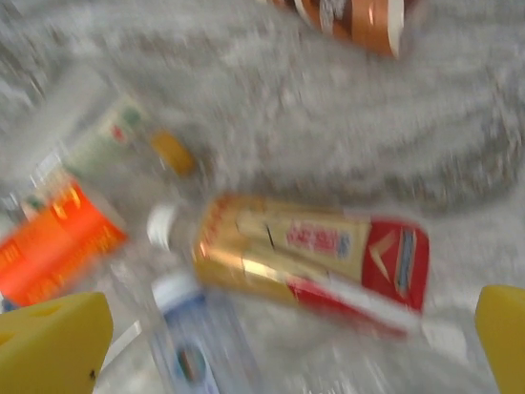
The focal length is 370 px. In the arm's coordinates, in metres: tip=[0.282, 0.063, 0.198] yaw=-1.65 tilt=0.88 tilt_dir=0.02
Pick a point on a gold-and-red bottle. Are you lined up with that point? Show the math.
Gold-and-red bottle: at (307, 260)
Spot straight below the gripper: (327, 325)
Offset right in the picture ≈ -0.006 m
Offset up in the picture ≈ 0.033 m
Picture right, in the arm's axes = (cos(yaw), sin(yaw)) = (cos(-1.65), sin(-1.65)) = (-0.079, -0.997)
Picture up, in the arm's axes = (-sin(yaw), cos(yaw)) = (0.997, -0.079)
Move = offset right · picture right + offset up · picture up = -0.006 · (-0.079, -0.997) + 0.033 · (0.997, -0.079) = (0.033, 0.003) m
Target = tip + move = (0.282, 0.063) + (0.033, 0.003) = (0.315, 0.066) m
Distance to move = √(0.033² + 0.003²) = 0.033 m
Lined up (within 0.02 m)? 0.033 ≥ 0.02, so no
